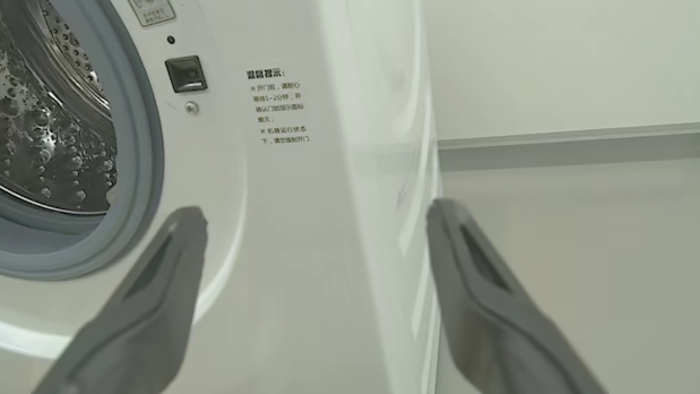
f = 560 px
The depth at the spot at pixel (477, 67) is 35 in.
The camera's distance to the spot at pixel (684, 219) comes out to 34 in.
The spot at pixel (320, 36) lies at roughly 11 in from the camera.
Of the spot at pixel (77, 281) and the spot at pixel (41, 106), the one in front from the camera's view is the spot at pixel (77, 281).
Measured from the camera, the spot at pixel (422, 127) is 24 in away.
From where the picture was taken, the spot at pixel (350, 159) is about 13 in away.
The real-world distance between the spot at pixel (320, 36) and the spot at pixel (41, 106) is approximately 16 in.
